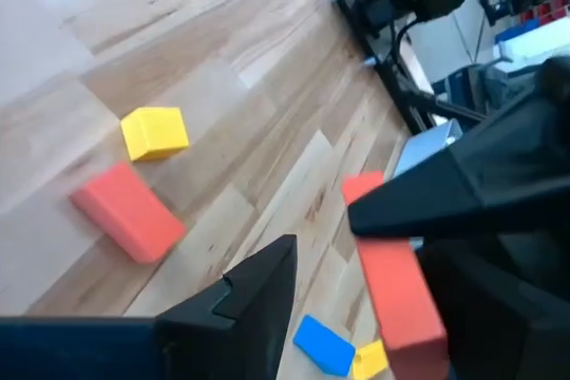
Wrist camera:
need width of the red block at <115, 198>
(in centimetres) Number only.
3.6

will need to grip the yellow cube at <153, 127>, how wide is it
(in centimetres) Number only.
4.1

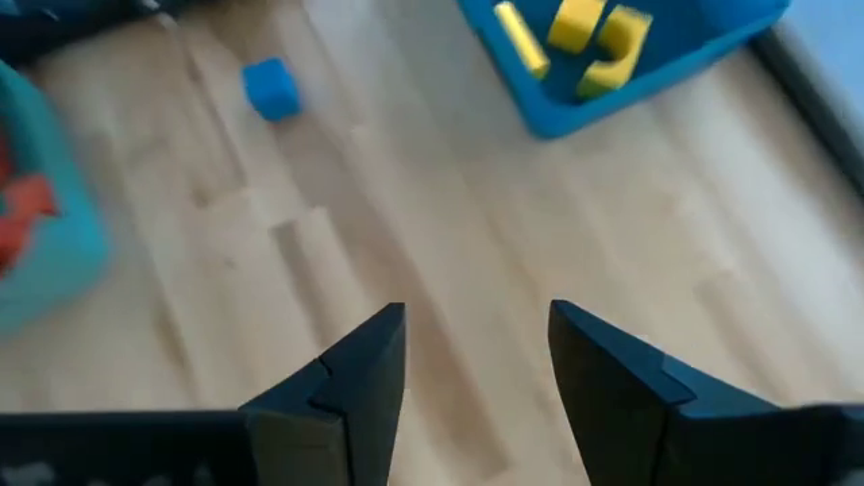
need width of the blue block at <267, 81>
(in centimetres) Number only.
3.6

